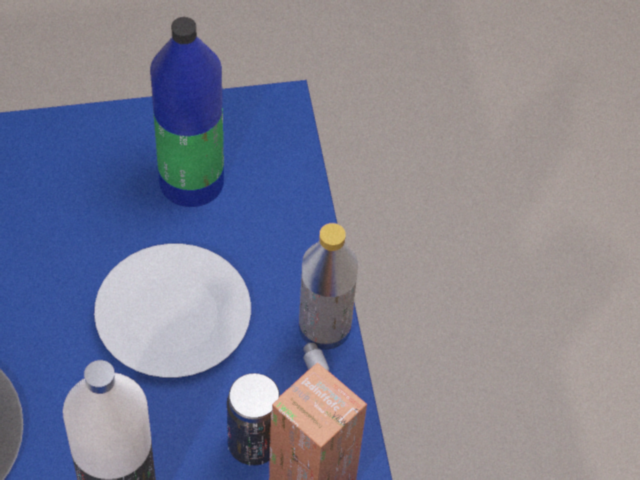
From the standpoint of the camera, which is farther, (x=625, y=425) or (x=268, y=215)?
(x=625, y=425)

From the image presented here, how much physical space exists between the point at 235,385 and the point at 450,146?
1337mm

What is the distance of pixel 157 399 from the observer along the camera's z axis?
1865mm

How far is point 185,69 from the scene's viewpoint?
181.6cm

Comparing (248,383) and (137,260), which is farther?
(137,260)

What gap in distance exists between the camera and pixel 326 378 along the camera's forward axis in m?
1.658

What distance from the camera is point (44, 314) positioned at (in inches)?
75.79

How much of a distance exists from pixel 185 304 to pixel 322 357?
19.4cm

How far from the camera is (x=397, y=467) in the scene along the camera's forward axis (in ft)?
8.501

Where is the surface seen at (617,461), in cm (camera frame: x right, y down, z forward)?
(51.3, 38.2, 261.4)

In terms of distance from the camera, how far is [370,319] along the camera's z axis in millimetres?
2752

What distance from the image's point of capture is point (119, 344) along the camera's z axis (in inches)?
74.42

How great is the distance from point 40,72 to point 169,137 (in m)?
1.210

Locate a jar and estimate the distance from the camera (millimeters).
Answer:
(250, 418), 1718 millimeters

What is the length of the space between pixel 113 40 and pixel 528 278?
3.217 ft

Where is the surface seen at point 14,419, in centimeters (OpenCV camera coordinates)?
(-36.7, 21.5, 182.0)

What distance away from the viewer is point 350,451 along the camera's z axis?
1708mm

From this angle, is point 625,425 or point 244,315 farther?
point 625,425
